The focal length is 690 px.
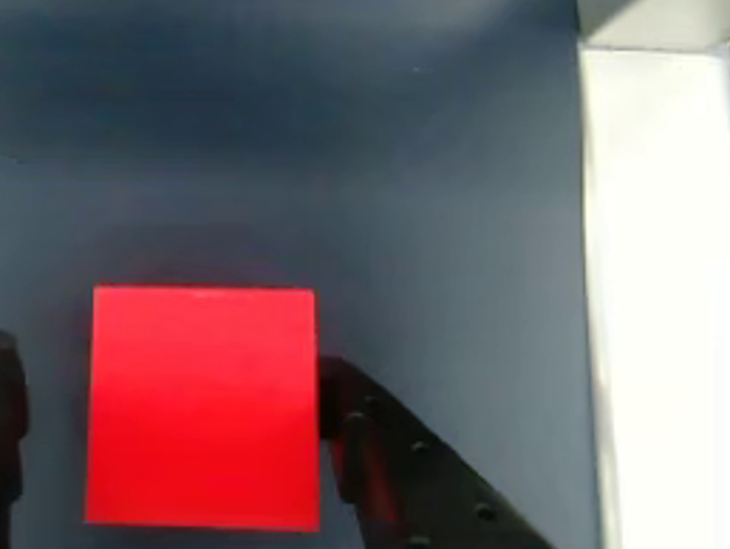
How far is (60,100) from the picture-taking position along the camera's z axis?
0.14m

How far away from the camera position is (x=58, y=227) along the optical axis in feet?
0.46

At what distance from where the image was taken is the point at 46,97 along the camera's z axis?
0.14 metres

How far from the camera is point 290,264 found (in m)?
0.15

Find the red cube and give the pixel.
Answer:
[202, 403]

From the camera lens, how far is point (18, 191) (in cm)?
13.7
